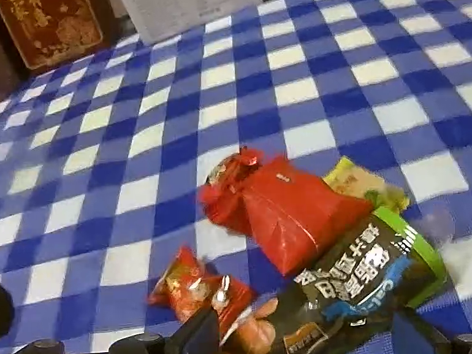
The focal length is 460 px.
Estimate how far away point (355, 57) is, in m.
0.319
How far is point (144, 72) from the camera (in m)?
0.392
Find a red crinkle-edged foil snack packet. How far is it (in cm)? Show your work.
Position in the image: (293, 215)
Endpoints: (255, 241), (324, 181)
Size in pixels = √((324 − 255)² + (241 − 181)²) = 91 px
True size ≈ 3.9 cm
Depth = focal length × true size / size in pixels = 460 × 3.9 / 91 = 19.7 cm
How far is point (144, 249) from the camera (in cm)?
23.5
